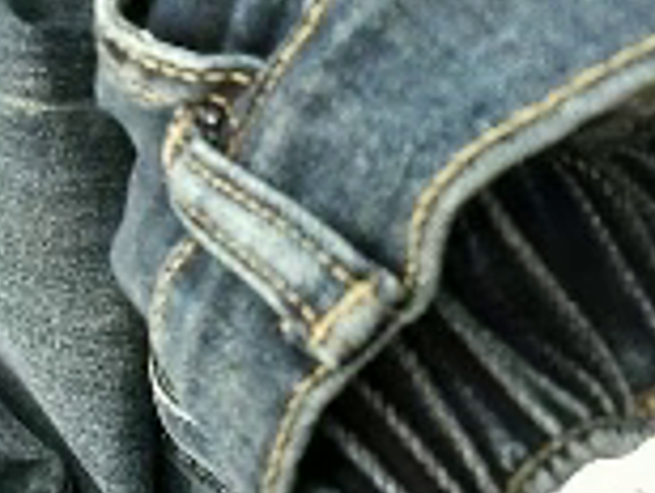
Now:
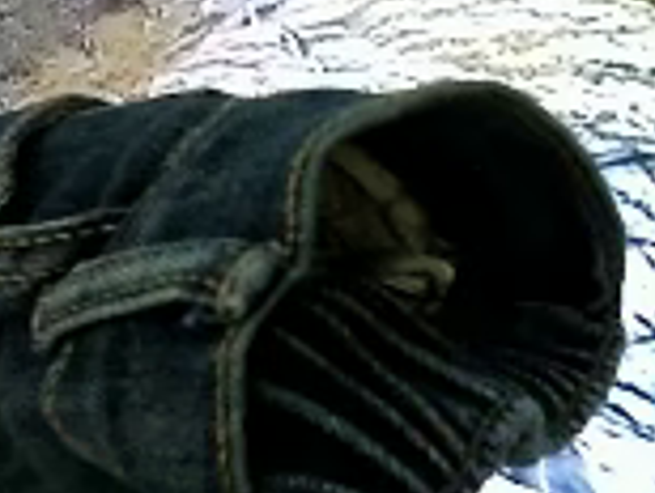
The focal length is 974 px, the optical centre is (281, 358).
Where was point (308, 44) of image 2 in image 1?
out of view
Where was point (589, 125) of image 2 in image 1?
out of view
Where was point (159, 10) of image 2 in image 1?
out of view
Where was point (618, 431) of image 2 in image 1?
out of view
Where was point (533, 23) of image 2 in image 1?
out of view
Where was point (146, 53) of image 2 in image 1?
out of view
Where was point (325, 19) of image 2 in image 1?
out of view
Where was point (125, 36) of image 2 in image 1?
out of view
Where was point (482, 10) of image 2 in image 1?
out of view
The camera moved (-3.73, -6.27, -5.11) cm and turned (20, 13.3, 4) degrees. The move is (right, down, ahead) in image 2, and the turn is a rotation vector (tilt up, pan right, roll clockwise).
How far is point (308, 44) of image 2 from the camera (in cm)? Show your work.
In image 1: out of view, so can't triangulate
Depth by eye ≈ 12.8 cm
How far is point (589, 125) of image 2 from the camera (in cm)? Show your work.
In image 1: out of view, so can't triangulate
Depth by eye ≈ 10.1 cm
